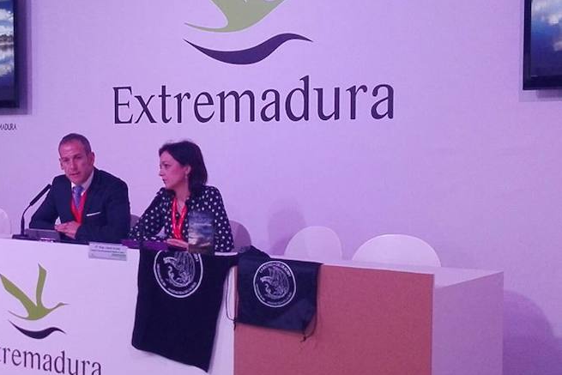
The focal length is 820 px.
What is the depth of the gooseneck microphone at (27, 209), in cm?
376.4
